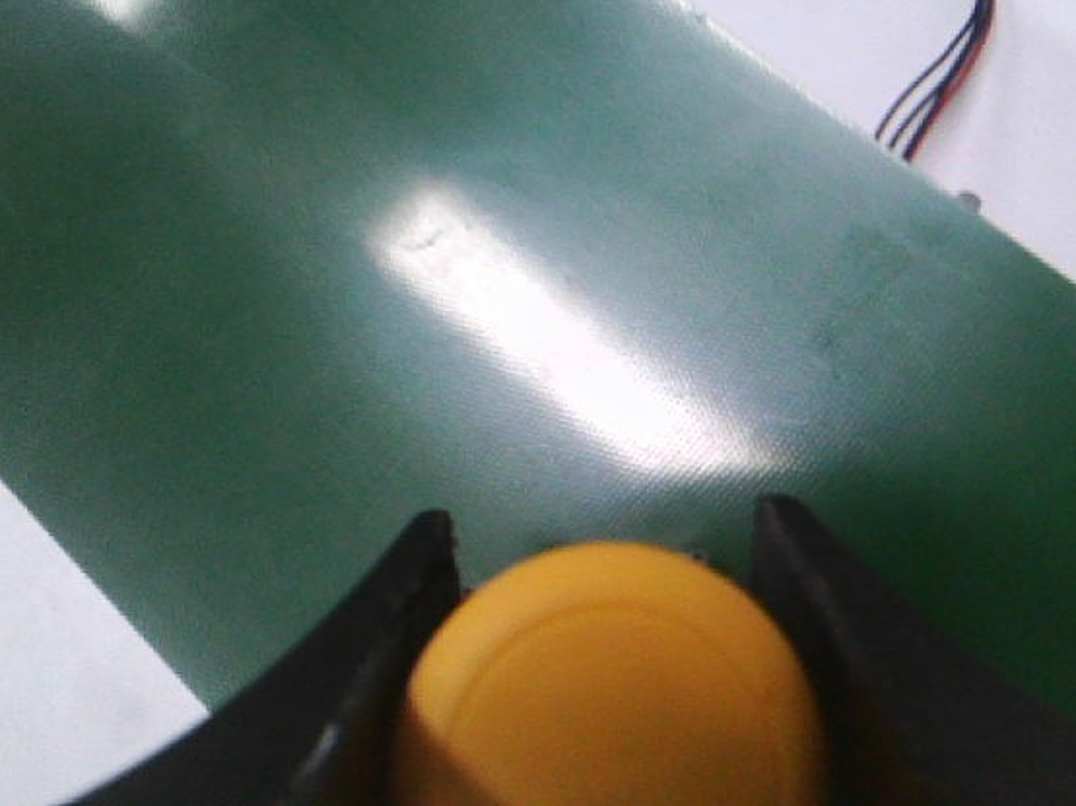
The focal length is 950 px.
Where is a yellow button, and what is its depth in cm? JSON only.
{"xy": [608, 674], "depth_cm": 8.6}
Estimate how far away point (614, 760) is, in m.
0.083
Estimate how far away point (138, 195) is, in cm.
18.3
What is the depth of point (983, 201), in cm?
23.4
